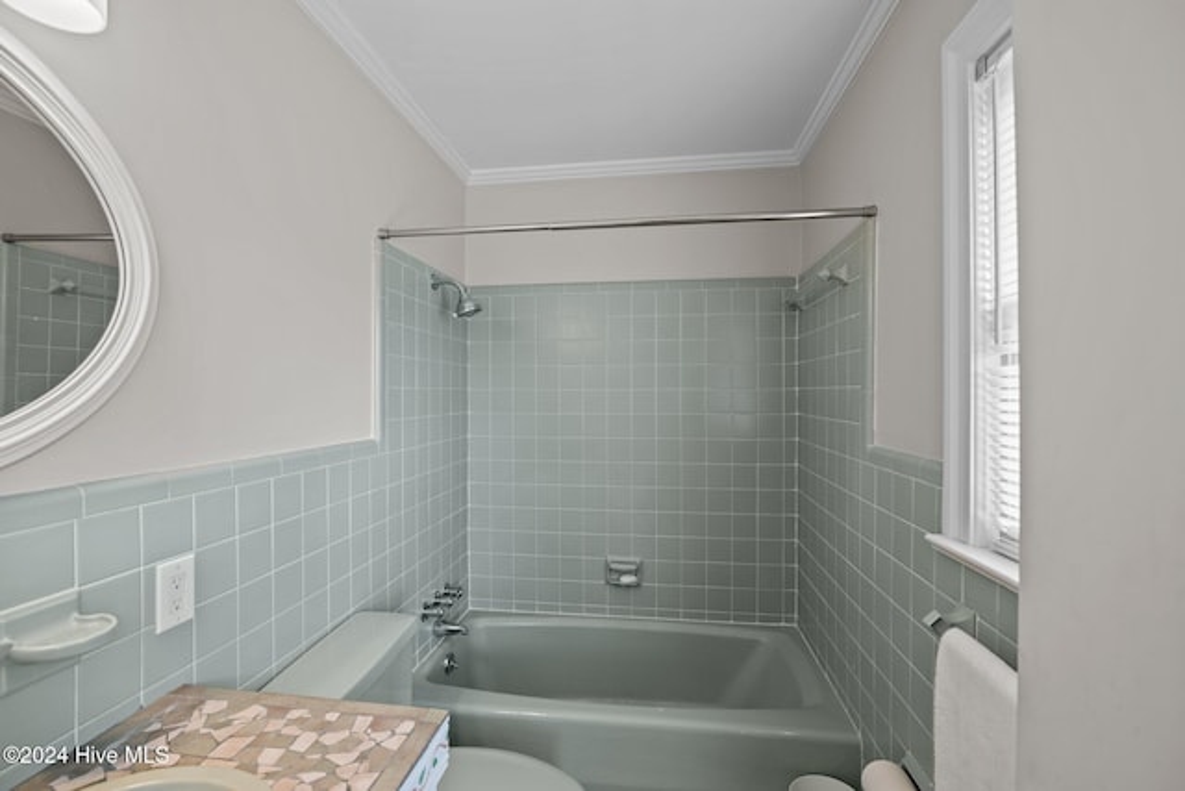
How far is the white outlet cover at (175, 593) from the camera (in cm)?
95.1
